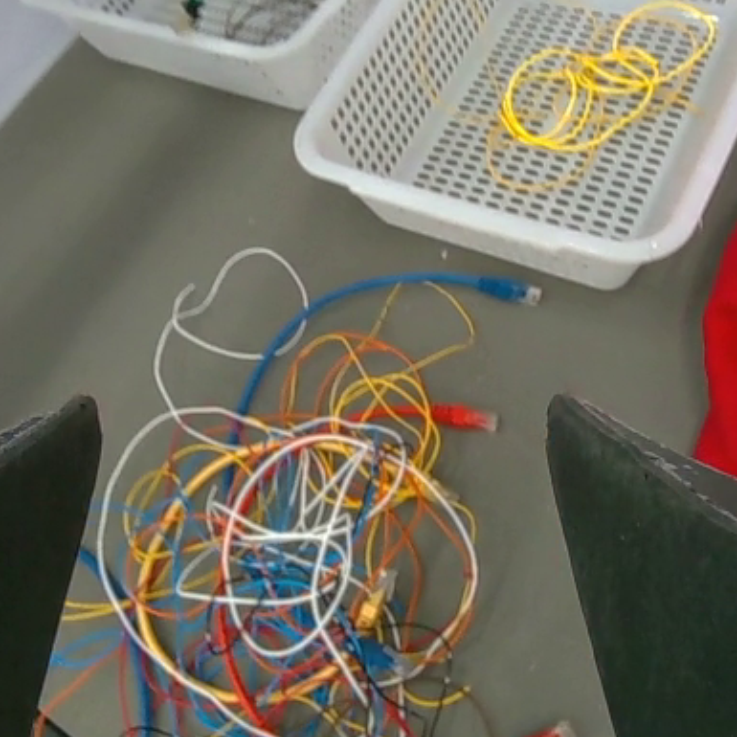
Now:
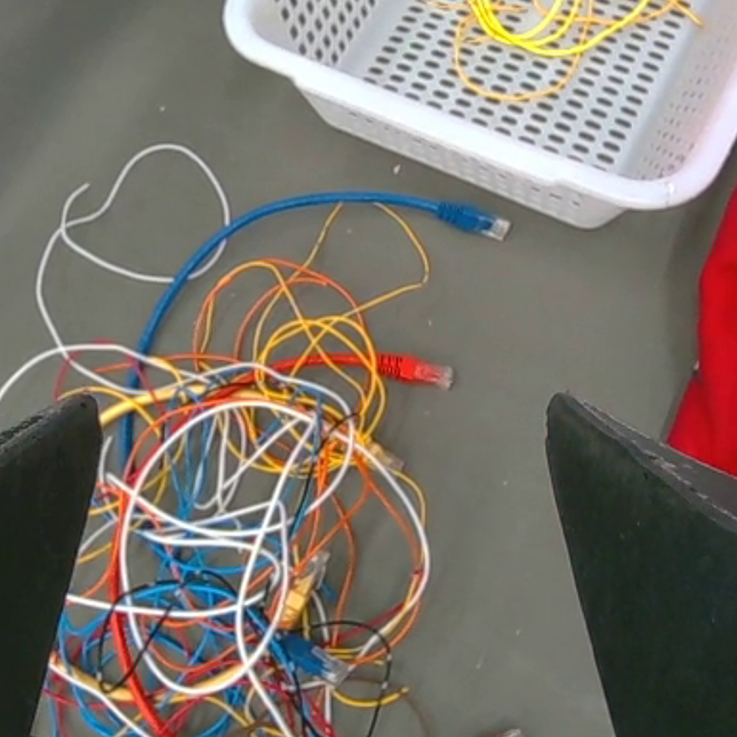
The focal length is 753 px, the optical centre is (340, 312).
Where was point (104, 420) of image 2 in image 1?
[209, 471]
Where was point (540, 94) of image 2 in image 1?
[562, 183]
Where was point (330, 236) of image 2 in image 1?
[390, 312]
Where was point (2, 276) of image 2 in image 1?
[128, 361]
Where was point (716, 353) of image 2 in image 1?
[721, 383]
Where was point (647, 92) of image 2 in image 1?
[656, 173]
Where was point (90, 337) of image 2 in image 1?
[197, 402]
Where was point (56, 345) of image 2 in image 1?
[169, 410]
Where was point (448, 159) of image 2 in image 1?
[484, 241]
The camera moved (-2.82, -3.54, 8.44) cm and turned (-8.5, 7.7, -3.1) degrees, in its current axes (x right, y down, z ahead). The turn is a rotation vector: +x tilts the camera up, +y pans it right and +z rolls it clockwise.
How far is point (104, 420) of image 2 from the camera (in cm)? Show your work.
Same point in image 1: (209, 471)
Lens distortion: small
Without the rotation = (209, 471) rotated by (8.5, -7.7, 3.1) degrees = (100, 350)
Parallax in y = 350 − 420 = -70 px
Pixels from centre = 350 − 312 = 38 px
Depth = (focal length × move down − pixels from centre × move ahead) / parallax = (753 × (-3.54) − 38 × 8.44) / (-70) = (-2665.62 − 320.72) / (-70) = -2986.34 / (-70) = 42.7 cm
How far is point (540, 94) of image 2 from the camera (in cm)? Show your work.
Same point in image 1: (562, 183)
Lens distortion: small
Without the rotation = (562, 183) rotated by (8.5, -7.7, 3.1) degrees = (471, 80)
Parallax in x = 471 − 540 = -69 px
Pixels from centre = 471 − 340 = 131 px
Depth = (focal length × move right − pixels from centre × move ahead) / parallax = (753 × (-2.82) − 131 × 8.44) / (-69) = (-2123.46 − 1105.64) / (-69) = -3229.1 / (-69) = 46.8 cm
